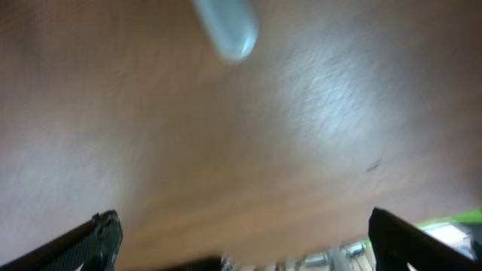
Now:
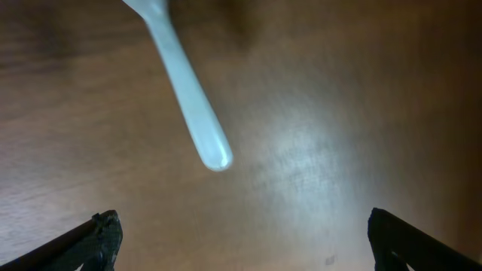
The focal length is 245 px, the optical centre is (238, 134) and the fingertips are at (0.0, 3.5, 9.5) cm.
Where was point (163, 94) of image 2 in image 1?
out of view
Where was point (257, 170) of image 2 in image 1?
[286, 56]
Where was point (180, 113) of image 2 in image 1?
out of view
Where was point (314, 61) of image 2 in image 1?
out of view
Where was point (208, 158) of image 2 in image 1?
[227, 48]
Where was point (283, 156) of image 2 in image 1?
[317, 36]
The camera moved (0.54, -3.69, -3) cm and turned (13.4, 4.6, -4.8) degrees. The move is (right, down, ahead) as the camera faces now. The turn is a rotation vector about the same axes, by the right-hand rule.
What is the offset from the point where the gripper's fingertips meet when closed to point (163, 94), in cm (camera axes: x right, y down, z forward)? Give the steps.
In image 1: out of view, so can't triangulate
Depth ≈ 15.2 cm
Right of the camera = (x − centre x) × depth ÷ focal length = (163 − 238) × 15.2 ÷ 245 = -4.7 cm
Down from the camera = (y − centre y) × depth ÷ focal length = (94 − 134) × 15.2 ÷ 245 = -2.5 cm
Offset = (right, down, depth) − fingertips = (-4.7, -2.5, 15.2) − (0.0, 3.5, 9.5) = (-4.7, -6.0, 5.7) cm
Would closing now pinch that exact spot? no
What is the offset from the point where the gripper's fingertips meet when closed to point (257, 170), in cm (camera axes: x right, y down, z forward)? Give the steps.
In image 1: (286, 56)
Lens distortion: small
Corrected for the turn = (286, 56) rotated by (-13.4, -4.6, 4.8) degrees = (268, 119)
Parallax in y = 119 − 170 = -51 px
Pixels from centre = 119 − 134 = -15 px
Depth = (focal length × move down − pixels from centre × move ahead) ÷ parallax = (245 × (-3.69) − (-15) × (-3)) ÷ (-51) = (-904.05 − 45) ÷ (-51) = -949.05 ÷ (-51) = 18.6 cm
Right of the camera = (x − centre x) × depth ÷ focal length = (257 − 238) × 18.6 ÷ 245 = 1.4 cm
Down from the camera = (y − centre y) × depth ÷ focal length = (170 − 134) × 18.6 ÷ 245 = 2.7 cm
Offset = (right, down, depth) − fingertips = (1.4, 2.7, 18.6) − (0.0, 3.5, 9.5) = (1.4, -0.8, 9.1) cm
Would closing now pinch that exact spot? no
